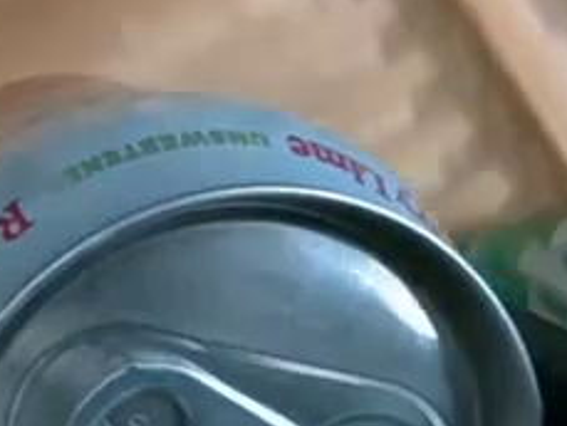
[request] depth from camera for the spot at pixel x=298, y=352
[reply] Maybe 7.6 cm.
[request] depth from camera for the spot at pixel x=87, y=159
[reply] Maybe 7.2 cm.
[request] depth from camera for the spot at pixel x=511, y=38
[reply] Maybe 33.4 cm.
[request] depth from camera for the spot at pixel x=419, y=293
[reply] Maybe 7.9 cm.
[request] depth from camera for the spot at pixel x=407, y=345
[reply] Maybe 8.0 cm.
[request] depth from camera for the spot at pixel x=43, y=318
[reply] Maybe 6.7 cm.
